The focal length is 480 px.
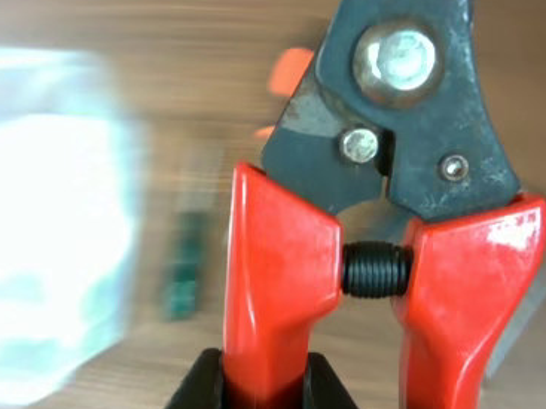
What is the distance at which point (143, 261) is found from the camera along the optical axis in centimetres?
34.2

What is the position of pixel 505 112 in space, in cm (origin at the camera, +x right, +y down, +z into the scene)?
(15.6, -6.2, 32.7)

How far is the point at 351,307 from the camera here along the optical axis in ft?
1.06

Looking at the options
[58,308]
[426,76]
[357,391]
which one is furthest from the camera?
[58,308]

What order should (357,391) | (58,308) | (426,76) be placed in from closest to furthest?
(426,76) → (357,391) → (58,308)

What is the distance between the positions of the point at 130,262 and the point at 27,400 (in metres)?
0.12

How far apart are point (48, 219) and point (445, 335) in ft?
1.10

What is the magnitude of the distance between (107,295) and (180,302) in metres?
0.05

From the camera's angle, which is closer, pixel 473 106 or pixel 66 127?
pixel 473 106

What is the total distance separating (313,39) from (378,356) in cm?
22.4

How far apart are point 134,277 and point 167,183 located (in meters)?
0.07

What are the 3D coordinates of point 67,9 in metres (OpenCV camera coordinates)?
(-0.160, -0.152, 0.368)

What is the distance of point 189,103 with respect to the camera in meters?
0.35

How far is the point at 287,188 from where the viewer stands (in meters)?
0.08

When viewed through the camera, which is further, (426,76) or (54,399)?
(54,399)

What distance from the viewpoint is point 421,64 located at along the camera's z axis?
7.1cm

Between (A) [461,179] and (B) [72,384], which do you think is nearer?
(A) [461,179]

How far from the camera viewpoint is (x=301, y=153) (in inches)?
3.10

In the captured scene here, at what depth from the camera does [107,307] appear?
0.34m

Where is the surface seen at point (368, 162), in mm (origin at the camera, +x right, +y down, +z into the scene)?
(15, -7, 78)

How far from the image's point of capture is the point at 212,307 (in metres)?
0.33

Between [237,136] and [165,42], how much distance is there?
92 mm

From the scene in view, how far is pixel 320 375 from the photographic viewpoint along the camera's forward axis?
80mm
